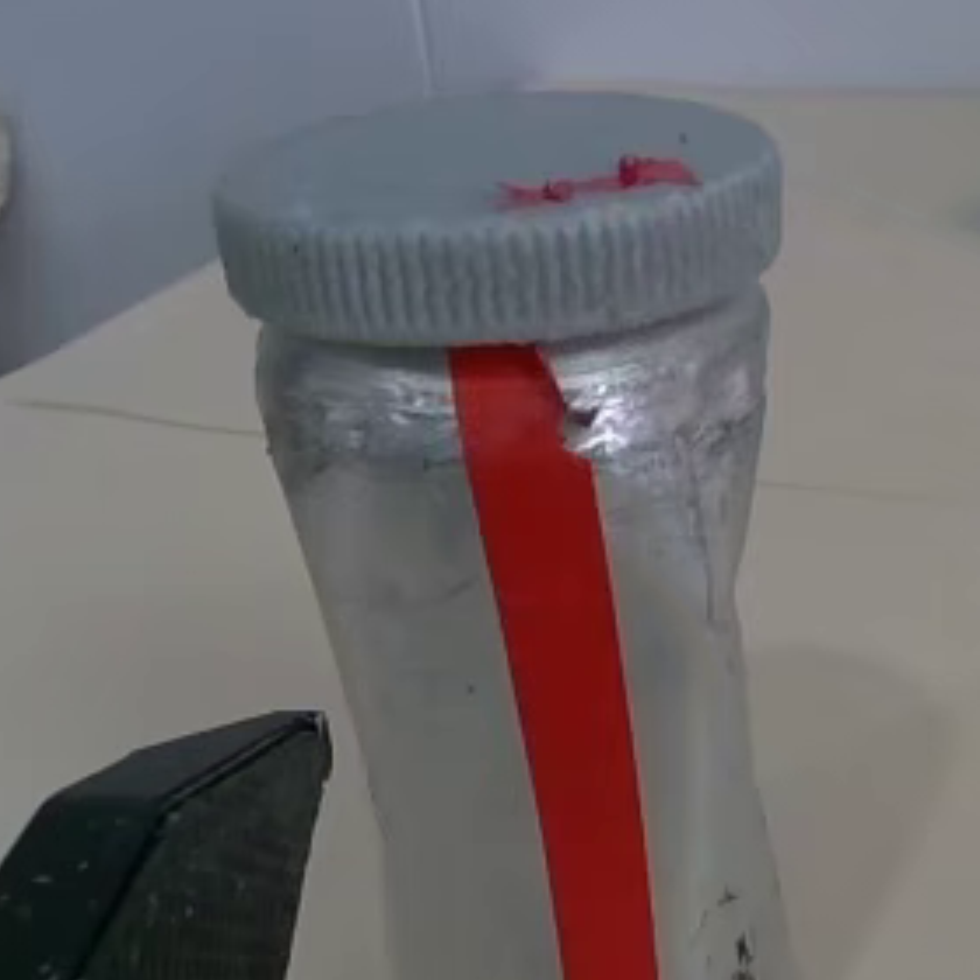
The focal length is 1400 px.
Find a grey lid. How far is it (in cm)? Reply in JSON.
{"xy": [372, 229], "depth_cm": 10.2}
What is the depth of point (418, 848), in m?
0.14
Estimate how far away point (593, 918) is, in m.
0.13
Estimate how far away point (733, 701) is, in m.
0.14
